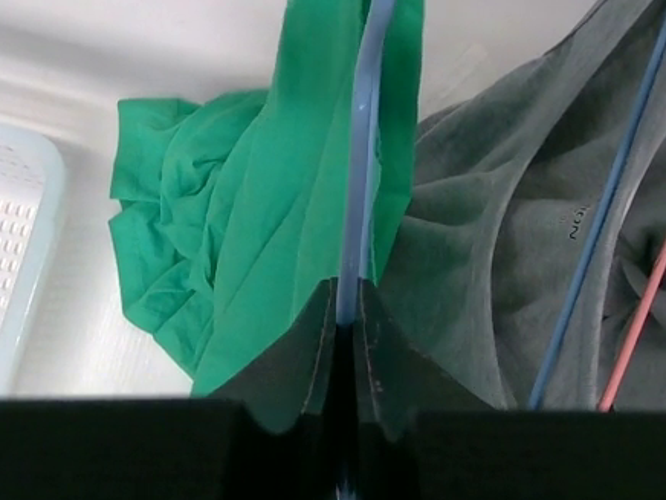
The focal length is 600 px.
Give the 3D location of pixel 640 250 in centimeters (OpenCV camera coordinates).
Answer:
(21.5, 0.0, 40.9)

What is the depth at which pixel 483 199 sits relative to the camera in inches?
11.97

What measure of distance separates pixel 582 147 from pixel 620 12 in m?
0.059

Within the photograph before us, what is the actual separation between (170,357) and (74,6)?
1.102 ft

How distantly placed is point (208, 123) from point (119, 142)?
87 mm

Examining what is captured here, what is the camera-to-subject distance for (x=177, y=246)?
1.633ft

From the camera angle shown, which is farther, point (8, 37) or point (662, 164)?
point (8, 37)

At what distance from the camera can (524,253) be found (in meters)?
0.275

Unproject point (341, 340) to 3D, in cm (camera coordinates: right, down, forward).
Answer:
(0.2, 1.6, 10.4)

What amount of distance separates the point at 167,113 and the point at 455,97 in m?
0.260

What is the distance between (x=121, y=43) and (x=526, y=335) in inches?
18.29

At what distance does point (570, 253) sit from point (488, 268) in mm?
43

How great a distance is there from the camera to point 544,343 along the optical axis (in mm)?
236

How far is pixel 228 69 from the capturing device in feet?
1.784

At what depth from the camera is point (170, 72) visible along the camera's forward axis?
543 millimetres

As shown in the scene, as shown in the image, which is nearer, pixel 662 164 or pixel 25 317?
pixel 662 164

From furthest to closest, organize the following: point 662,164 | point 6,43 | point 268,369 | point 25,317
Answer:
1. point 6,43
2. point 25,317
3. point 662,164
4. point 268,369

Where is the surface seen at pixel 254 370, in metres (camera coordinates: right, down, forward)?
(-0.012, 0.018, 0.090)

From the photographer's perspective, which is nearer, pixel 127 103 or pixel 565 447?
pixel 565 447

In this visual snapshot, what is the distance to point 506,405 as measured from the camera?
0.213 meters

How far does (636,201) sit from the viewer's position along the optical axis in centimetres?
39.0

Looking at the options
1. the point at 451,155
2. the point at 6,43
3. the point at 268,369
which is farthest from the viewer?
the point at 6,43

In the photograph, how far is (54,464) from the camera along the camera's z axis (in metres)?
0.033
